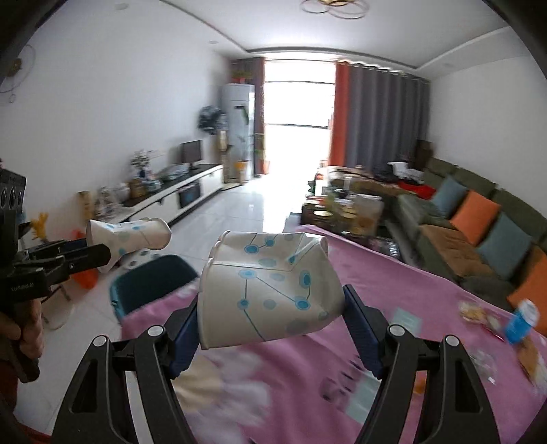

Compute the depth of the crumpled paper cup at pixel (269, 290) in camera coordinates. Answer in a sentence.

It's 99 millimetres away.

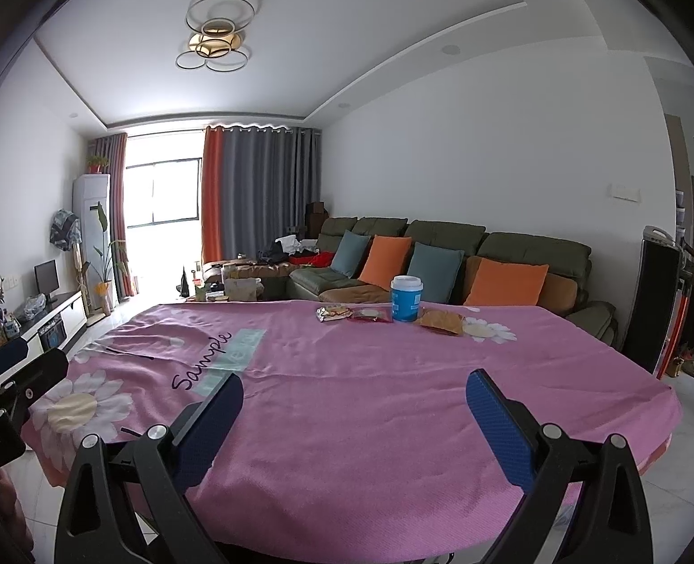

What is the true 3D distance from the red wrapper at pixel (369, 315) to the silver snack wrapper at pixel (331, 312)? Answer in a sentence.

I'd say 71 millimetres.

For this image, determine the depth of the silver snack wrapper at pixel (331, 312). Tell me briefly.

Close to 511 millimetres.

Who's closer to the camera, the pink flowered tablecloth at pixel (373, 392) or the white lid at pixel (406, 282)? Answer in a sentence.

The pink flowered tablecloth is nearer the lens.

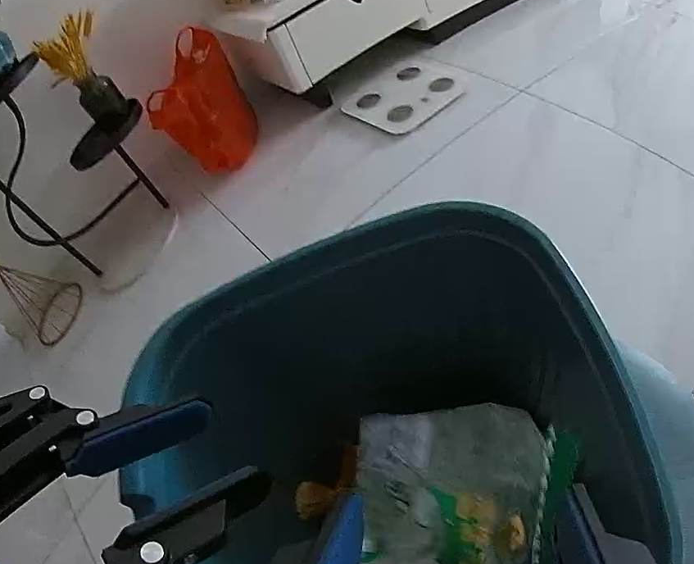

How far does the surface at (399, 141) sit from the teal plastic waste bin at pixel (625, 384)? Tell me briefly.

Approximately 1187 millimetres.

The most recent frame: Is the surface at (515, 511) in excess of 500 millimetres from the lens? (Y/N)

N.

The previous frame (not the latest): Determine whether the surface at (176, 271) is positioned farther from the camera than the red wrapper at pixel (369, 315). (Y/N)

Y.

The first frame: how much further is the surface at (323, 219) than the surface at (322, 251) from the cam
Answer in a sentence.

The surface at (323, 219) is 980 millimetres farther back.

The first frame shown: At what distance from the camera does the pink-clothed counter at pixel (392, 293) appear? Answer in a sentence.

I'd estimate 313 millimetres.

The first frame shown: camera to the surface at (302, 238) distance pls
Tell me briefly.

118 millimetres.

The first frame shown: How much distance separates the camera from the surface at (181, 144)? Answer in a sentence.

It's 2352 millimetres away.

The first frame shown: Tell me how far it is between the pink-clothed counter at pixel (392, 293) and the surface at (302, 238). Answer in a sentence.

The distance is about 287 millimetres.

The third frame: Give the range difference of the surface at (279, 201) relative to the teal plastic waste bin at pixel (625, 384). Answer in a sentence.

It's 1140 millimetres farther away.

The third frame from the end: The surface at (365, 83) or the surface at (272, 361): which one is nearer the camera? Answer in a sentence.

That's the surface at (272, 361).

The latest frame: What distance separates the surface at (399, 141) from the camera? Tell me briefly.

Roughly 1251 millimetres.

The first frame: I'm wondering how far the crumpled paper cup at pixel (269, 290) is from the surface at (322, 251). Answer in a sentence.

They're about 35 millimetres apart.

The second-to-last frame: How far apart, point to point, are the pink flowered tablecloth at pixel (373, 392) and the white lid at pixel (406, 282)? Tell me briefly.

Just about 252 millimetres.

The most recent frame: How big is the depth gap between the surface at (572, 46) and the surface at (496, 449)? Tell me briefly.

Approximately 1097 millimetres.

